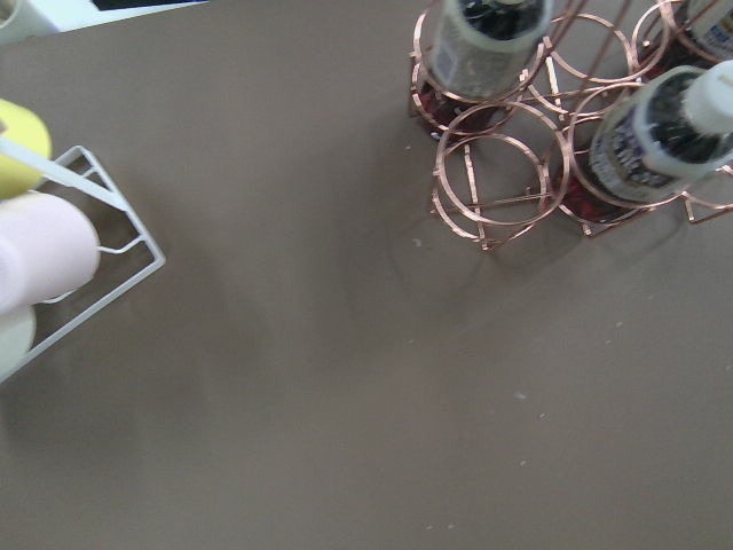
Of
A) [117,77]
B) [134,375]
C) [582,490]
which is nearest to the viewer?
[582,490]

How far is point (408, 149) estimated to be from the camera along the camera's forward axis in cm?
47.3

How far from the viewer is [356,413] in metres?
0.450

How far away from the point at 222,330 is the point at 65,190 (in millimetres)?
194

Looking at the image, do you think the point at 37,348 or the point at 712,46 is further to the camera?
the point at 37,348

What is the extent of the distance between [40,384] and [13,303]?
181 mm

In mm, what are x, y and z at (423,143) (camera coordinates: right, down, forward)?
(50, -119, 474)

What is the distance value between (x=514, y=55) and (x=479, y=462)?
0.310 meters

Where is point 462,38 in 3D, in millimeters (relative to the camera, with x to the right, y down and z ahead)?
(55, -138, 306)

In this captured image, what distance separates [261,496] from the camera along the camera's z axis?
44.5 centimetres

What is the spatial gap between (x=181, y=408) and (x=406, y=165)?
11.29 inches

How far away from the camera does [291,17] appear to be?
49.1cm

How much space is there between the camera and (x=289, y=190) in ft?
1.553

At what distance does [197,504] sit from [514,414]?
0.906ft

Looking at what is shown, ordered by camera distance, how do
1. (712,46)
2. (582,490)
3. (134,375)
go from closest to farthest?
(712,46)
(582,490)
(134,375)

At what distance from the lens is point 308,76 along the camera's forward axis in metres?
0.484

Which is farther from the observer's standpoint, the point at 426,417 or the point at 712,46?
the point at 426,417

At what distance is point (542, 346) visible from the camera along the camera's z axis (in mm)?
448

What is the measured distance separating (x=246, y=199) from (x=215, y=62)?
133 mm

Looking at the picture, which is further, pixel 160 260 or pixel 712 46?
pixel 160 260

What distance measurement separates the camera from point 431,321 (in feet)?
1.495

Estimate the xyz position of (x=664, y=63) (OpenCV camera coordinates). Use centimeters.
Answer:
(21.6, -15.6, 38.5)

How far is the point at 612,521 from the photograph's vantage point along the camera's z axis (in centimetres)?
43.0
